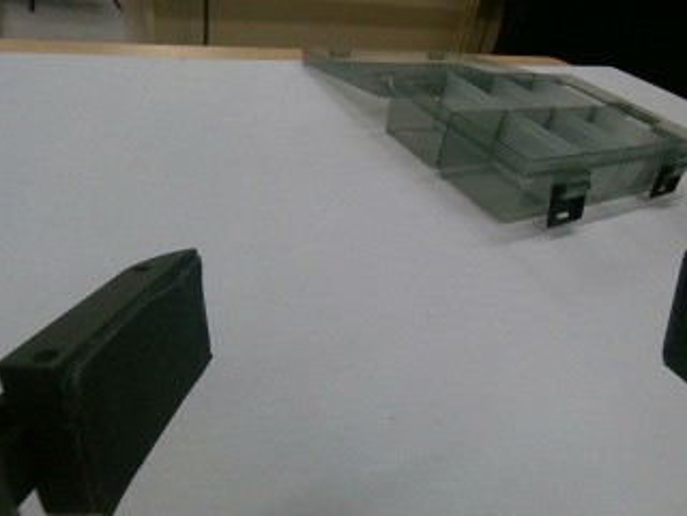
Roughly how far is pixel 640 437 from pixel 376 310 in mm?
109

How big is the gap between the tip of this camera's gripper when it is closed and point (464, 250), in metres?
0.132

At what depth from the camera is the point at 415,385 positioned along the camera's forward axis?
16.5 cm

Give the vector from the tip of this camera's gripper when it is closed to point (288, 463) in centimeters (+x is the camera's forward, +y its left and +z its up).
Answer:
(2.8, 3.6, -5.8)

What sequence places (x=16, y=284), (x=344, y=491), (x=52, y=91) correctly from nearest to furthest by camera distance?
(x=344, y=491), (x=16, y=284), (x=52, y=91)

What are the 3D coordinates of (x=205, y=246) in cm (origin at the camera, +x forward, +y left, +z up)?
(21.0, 6.0, 0.5)

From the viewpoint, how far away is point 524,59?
0.686 m

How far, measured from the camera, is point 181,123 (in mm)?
299

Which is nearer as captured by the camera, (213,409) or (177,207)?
(213,409)

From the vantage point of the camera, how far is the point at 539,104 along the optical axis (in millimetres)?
323

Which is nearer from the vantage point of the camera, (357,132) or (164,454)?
(164,454)

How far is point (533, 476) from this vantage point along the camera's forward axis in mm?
143

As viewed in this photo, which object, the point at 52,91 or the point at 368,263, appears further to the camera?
the point at 52,91

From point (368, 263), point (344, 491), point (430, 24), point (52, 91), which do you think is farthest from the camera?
point (430, 24)

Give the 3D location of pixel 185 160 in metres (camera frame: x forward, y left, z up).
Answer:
(0.266, 0.086, 0.054)

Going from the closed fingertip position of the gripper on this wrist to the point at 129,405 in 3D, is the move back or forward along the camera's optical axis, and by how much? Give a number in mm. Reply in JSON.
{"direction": "back", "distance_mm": 40}

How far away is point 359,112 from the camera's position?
35.7 centimetres

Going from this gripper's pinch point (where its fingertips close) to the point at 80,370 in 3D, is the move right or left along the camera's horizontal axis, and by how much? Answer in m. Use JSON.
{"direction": "left", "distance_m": 0.053}

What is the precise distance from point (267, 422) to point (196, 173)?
15.6 cm

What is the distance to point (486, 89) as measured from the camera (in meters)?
0.358

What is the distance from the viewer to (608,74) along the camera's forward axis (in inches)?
23.95

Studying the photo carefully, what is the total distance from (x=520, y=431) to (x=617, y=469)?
0.034 metres

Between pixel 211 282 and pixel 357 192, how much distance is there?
106mm

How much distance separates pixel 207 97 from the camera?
0.336 m

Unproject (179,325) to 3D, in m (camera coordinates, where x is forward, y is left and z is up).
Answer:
(0.083, 0.028, -0.012)

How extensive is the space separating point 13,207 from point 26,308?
0.216 ft

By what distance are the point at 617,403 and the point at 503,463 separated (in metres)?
0.060
